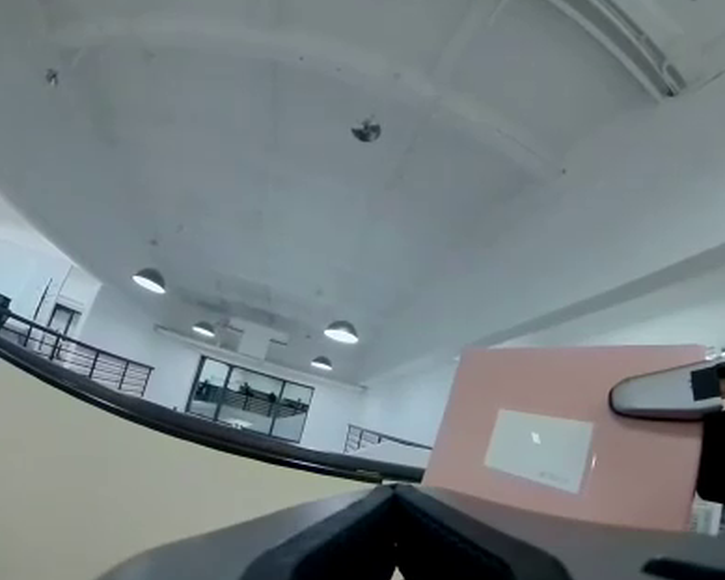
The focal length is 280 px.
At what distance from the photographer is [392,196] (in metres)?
3.245

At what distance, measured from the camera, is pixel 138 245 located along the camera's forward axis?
524.9 centimetres

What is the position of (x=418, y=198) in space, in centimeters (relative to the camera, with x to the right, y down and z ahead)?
(61.7, -104.9, 314.9)

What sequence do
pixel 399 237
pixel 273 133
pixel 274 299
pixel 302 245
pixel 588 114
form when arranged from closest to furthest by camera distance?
pixel 588 114 → pixel 273 133 → pixel 399 237 → pixel 302 245 → pixel 274 299

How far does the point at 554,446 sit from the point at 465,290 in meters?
3.269

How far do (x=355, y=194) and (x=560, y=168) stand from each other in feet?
7.212

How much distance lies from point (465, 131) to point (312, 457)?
2656mm

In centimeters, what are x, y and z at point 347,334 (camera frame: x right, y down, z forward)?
(-21.7, 63.3, 396.7)

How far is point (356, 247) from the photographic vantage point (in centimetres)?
418.6

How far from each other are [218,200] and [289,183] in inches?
50.48

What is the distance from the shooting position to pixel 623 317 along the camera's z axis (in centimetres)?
267.9

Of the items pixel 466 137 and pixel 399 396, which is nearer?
pixel 466 137

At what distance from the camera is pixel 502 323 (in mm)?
2354

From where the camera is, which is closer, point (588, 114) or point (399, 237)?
point (588, 114)

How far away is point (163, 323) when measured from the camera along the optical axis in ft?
22.844

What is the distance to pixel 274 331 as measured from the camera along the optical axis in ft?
20.628

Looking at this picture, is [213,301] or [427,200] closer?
[427,200]

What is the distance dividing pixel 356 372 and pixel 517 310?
534.0cm

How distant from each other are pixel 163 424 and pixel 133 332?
8147 millimetres

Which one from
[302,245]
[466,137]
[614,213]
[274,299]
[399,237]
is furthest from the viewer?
[274,299]

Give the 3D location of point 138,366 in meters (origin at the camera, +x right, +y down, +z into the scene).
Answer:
(-5.688, 1.687, 5.990)

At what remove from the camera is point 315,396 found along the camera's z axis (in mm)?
6638

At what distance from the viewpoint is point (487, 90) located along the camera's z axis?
1.926 m
